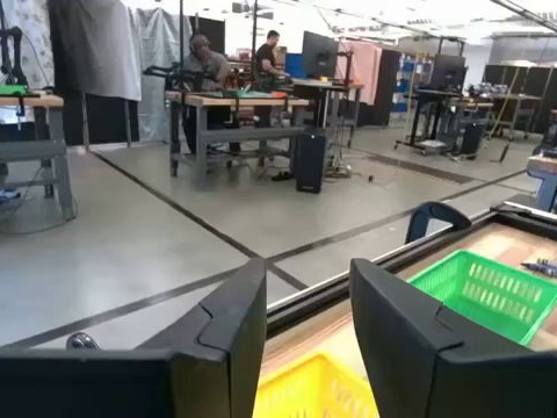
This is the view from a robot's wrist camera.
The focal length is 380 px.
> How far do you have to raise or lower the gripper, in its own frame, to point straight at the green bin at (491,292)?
Go 18.1cm down.
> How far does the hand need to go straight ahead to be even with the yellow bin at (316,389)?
Something like 10.9cm.
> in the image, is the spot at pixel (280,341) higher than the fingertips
No.
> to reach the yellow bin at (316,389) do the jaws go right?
yes
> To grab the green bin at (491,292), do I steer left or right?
My answer: right.
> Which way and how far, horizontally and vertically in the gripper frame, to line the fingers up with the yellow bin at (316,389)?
Move the gripper 1.6cm right and 15.2cm down.
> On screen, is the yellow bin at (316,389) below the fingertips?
Yes.
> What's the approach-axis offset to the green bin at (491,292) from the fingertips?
Looks like 28.3cm.
